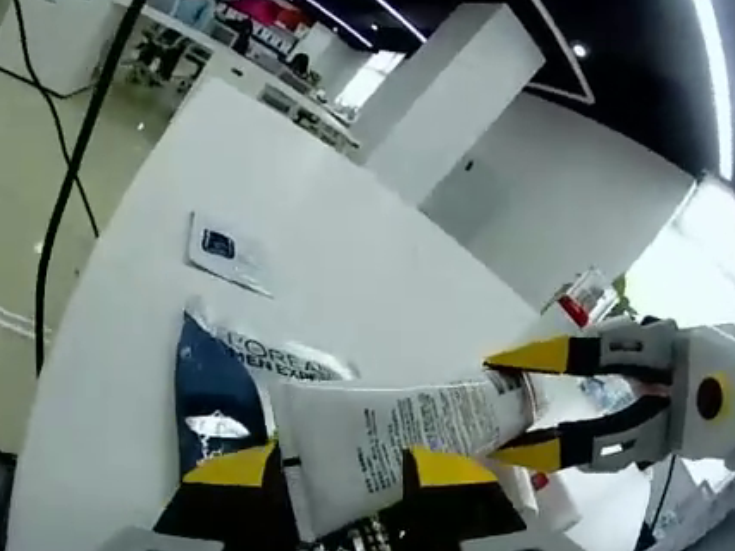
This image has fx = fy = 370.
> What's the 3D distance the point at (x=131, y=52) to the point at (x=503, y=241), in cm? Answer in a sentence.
In the real scene, the point at (x=131, y=52) and the point at (x=503, y=241) are separated by 381 centimetres, point to point.
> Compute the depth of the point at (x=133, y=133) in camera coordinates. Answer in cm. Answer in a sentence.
The point at (x=133, y=133) has a depth from the camera of 184 centimetres.
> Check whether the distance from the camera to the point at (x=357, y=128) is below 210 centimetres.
No.
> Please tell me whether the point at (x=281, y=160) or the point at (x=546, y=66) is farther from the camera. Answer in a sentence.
For the point at (x=281, y=160) versus the point at (x=546, y=66), the deeper object is the point at (x=546, y=66).
